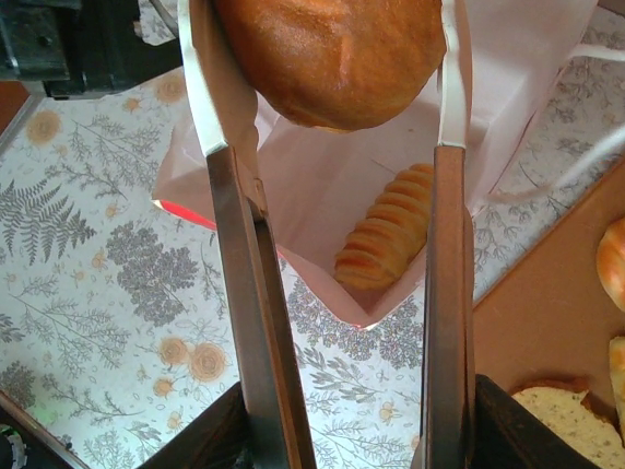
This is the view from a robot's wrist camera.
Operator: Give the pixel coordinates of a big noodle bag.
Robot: I can't answer that: there isn't a big noodle bag in the photo.
Operator: The open bag near (311, 191): still ahead of the fingertips after they advance 48 centimeters in the direction they face?
Robot: No
Operator: Where in the image do you see a bun, and how far from the camera (in cm)?
Robot: (321, 34), 11 centimeters
